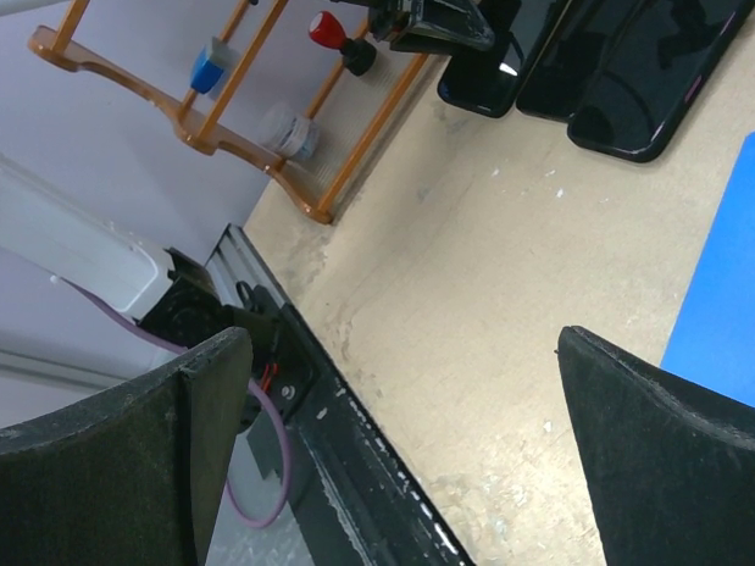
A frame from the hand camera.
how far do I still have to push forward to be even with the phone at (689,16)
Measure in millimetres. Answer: About 268 millimetres.
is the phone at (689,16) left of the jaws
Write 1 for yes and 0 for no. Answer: 0
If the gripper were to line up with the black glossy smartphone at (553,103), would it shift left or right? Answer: Right.
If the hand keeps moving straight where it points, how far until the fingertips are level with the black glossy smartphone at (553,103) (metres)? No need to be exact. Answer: About 0.28 metres.
